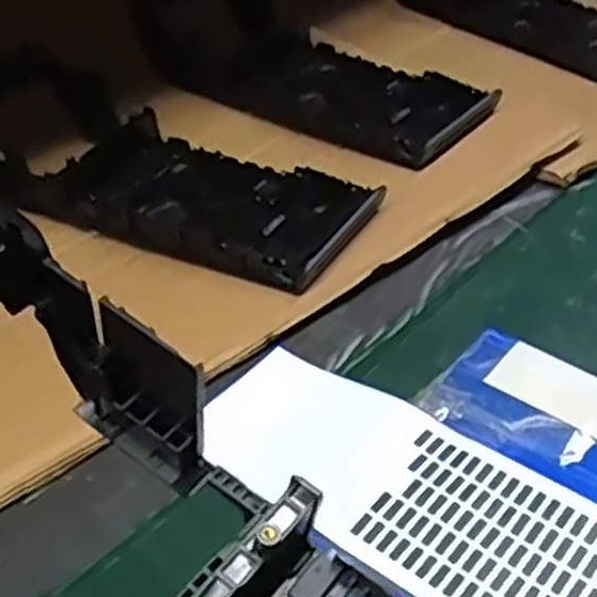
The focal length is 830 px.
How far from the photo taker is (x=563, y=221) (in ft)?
1.346

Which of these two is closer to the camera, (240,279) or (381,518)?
(381,518)

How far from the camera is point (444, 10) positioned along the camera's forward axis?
0.595 meters

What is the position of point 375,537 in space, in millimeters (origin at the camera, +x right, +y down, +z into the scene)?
(25, 77, 262)

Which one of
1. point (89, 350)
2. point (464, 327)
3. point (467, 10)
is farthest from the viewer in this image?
point (467, 10)

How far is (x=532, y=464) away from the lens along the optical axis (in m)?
0.282

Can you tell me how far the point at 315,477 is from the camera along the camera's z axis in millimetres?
283

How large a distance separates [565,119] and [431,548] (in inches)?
11.51

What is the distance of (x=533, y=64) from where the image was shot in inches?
20.86

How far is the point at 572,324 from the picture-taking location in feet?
1.154

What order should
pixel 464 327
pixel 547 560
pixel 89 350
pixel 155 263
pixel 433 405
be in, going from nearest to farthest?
pixel 89 350
pixel 547 560
pixel 433 405
pixel 464 327
pixel 155 263

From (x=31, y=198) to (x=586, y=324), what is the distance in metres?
0.273

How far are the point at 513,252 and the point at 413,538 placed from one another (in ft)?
0.567

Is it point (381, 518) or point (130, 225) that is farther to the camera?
point (130, 225)

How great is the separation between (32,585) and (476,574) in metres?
0.144

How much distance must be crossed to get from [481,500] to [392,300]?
0.385 feet

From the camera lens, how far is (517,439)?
0.960 feet

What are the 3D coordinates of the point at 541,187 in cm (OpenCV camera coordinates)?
(12.5, -5.7, 43.1)

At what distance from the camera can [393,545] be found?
260mm

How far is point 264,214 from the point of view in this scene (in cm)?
39.5

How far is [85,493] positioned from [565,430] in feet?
0.574

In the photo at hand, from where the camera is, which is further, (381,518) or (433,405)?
(433,405)

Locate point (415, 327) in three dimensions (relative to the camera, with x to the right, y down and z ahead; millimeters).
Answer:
(50, 12, 351)
